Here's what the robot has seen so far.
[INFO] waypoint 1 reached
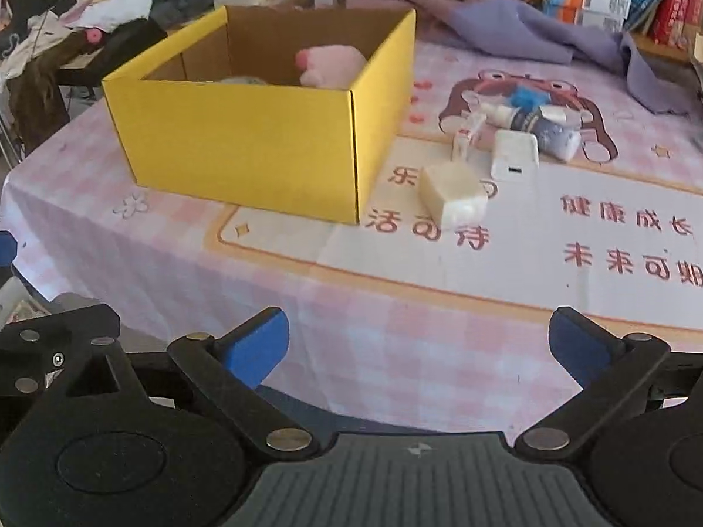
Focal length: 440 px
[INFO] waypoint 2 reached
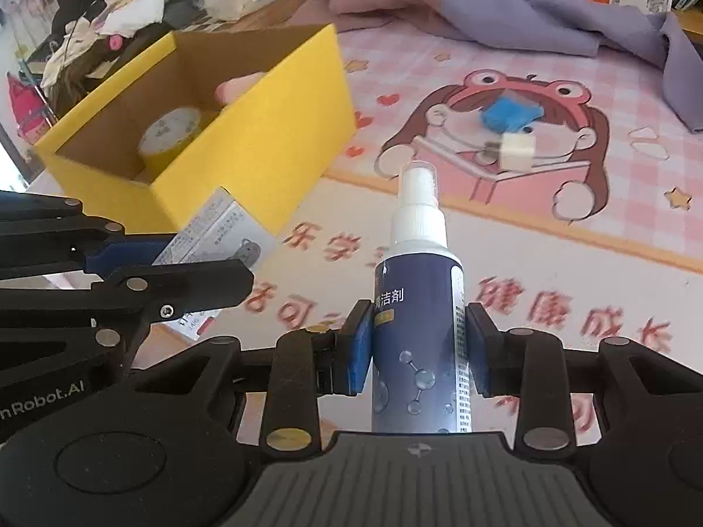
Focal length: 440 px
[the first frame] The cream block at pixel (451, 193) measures 5.5cm across.
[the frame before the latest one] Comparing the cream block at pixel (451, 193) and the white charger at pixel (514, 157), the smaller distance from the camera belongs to the cream block.
